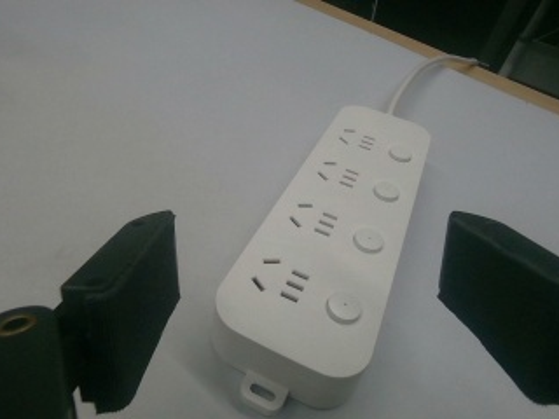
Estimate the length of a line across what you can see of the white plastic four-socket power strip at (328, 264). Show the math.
Actual size ≈ 6.5 cm
Edges: (250, 241), (389, 282)
Apparent size = √((389 - 250)² + (282 - 241)²) = 145 px
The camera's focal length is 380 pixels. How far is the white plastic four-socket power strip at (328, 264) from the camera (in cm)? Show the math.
Depth = focal length · actual size / apparent size = 380 · 6.5 / 145 = 17.0 cm
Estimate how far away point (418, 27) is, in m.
1.767
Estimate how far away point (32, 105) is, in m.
0.284
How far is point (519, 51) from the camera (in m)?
1.436
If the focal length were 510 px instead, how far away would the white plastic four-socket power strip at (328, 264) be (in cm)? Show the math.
Depth = focal length · actual size / apparent size = 510 · 6.5 / 145 = 22.9 cm
